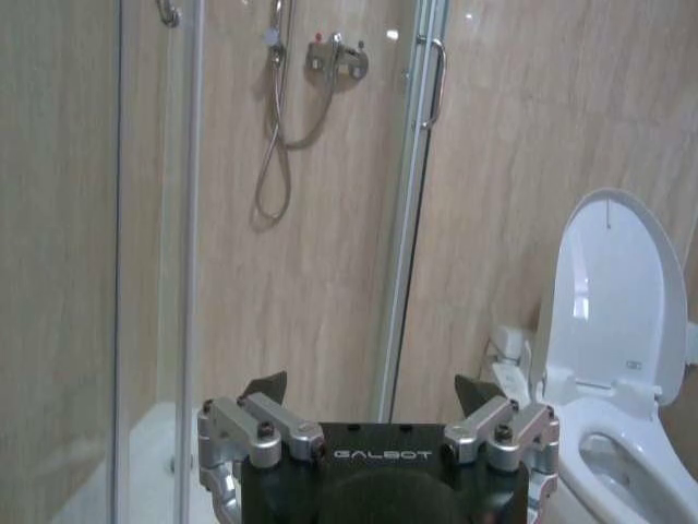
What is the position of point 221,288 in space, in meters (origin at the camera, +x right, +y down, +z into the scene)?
(-0.476, 0.059, 1.285)

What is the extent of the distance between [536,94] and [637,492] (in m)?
0.960

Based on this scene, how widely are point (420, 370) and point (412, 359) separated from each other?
44mm

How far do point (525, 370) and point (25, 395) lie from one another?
118.4 centimetres

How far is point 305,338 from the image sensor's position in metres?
1.316

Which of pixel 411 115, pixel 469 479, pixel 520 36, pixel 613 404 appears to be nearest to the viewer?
pixel 469 479

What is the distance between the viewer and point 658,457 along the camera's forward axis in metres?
0.959

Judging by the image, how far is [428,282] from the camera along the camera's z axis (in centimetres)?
131.3

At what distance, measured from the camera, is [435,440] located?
155 mm

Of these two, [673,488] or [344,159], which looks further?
[344,159]

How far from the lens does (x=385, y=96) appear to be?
1.222m

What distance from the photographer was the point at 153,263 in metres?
1.234

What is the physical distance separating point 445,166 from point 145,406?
1232 millimetres

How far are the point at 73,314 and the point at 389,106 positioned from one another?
986 mm

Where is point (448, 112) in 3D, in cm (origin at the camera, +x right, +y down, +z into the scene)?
(32.7, -39.9, 123.6)

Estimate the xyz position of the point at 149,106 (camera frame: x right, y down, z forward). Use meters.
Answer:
(-0.638, -0.376, 1.113)

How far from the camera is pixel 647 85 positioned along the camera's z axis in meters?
1.241

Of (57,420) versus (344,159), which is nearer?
(57,420)

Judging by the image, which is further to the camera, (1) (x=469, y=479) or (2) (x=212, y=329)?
(2) (x=212, y=329)

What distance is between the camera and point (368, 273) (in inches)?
50.73

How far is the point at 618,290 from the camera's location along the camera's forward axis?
1062 millimetres

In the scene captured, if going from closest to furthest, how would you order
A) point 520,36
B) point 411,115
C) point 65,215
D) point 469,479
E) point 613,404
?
point 469,479 < point 65,215 < point 411,115 < point 613,404 < point 520,36

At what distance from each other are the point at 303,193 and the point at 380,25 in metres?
0.493
